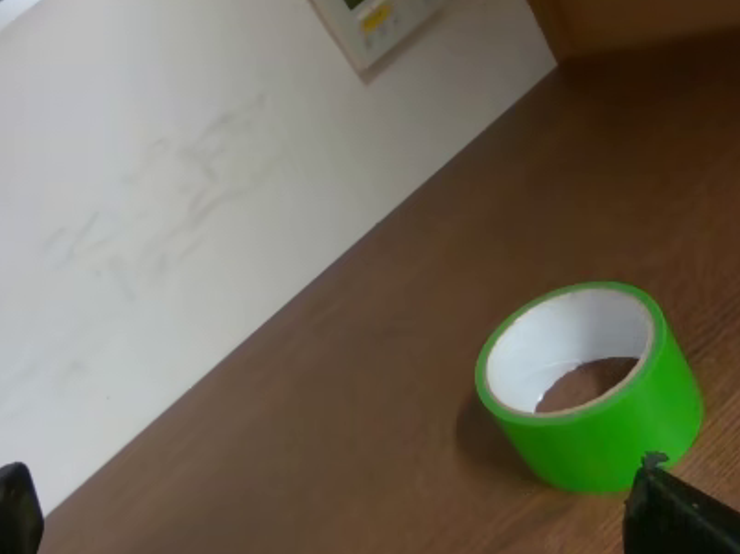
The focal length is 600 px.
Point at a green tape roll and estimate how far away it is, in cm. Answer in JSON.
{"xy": [599, 321], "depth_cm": 30.5}
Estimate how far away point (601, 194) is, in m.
0.451
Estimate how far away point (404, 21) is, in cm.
63.2
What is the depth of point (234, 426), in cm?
51.5
